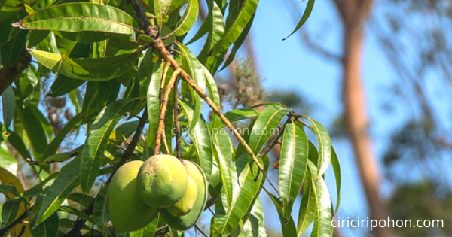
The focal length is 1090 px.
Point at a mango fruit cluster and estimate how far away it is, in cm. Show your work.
Location: (157, 193)
Opposite edges: (108, 200), (206, 186)
Apparent size = sqrt((206 - 108)^2 + (200 - 186)^2) = 99 px
Physical size ≈ 14.3 cm
Depth = focal length * physical size / apparent size = 1090 * 14.3 / 99 = 157.4 cm
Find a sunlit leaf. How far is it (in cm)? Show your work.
Location: (87, 65)
Opposite edges: (30, 53), (132, 67)
Apparent size = sqrt((132 - 30)^2 + (67 - 53)^2) = 103 px
Physical size ≈ 18.0 cm
Depth = focal length * physical size / apparent size = 1090 * 18.0 / 103 = 190.5 cm
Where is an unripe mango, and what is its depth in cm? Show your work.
Location: (128, 200)
Opposite edges: (123, 165), (132, 230)
Apparent size = sqrt((132 - 123)^2 + (230 - 165)^2) = 66 px
Physical size ≈ 9.6 cm
Depth = focal length * physical size / apparent size = 1090 * 9.6 / 66 = 158.5 cm
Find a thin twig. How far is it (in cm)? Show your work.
Location: (164, 110)
Opposite edges: (154, 155), (175, 69)
Apparent size = sqrt((175 - 154)^2 + (155 - 69)^2) = 89 px
Physical size ≈ 13.4 cm
Depth = focal length * physical size / apparent size = 1090 * 13.4 / 89 = 164.1 cm
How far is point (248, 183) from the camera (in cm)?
195.6
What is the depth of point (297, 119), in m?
2.11
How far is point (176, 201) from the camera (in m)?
1.56
